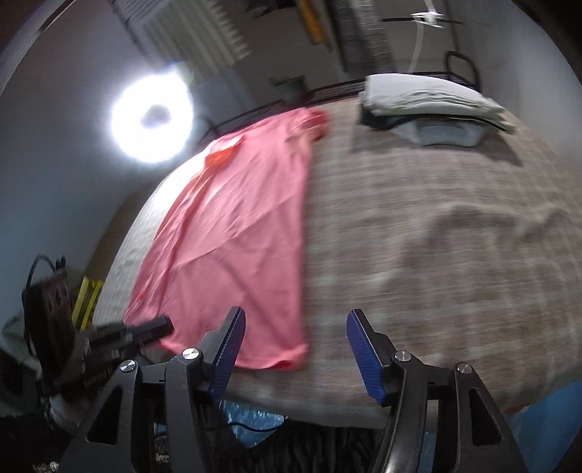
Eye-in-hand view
The camera sees the point at [189, 273] at a depth of 12.7 inches.
Comparing how far the point at [429, 356] and the point at [263, 386] are from the camera, the farther is the point at [263, 386].
For the point at [413, 180] versus the point at [148, 155], the deeper object is the point at [148, 155].
